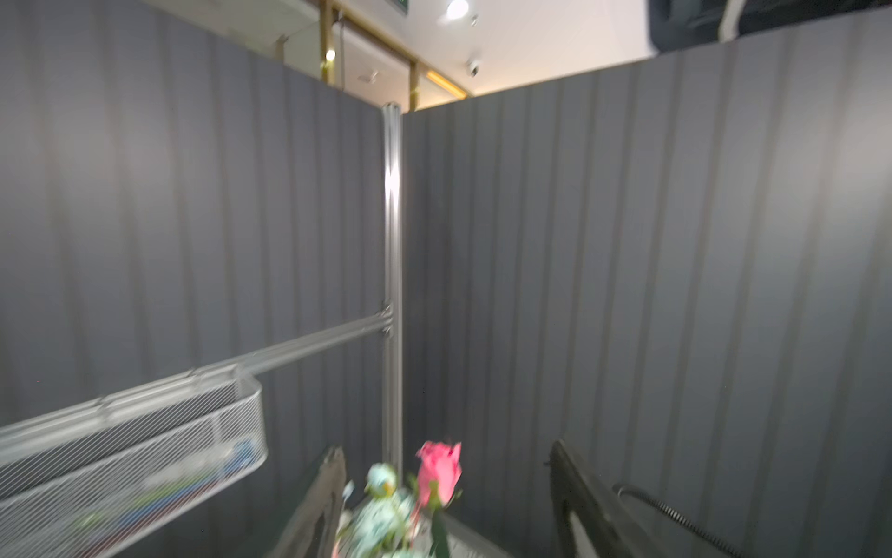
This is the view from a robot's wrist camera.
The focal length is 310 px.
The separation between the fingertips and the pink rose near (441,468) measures 29.3 centimeters.
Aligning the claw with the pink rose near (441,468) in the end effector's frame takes 0.3 centimeters to the left and 24.4 centimeters down.
